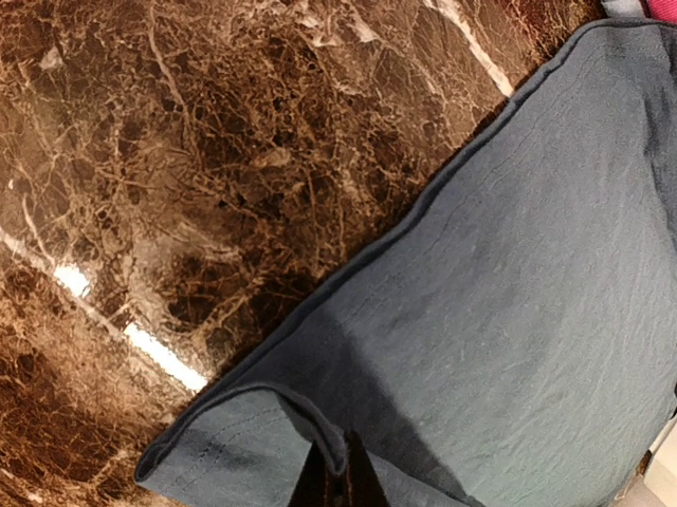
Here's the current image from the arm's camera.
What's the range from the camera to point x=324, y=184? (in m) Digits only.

0.119

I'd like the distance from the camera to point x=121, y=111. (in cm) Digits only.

9.3

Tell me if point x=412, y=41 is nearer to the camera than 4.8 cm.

no

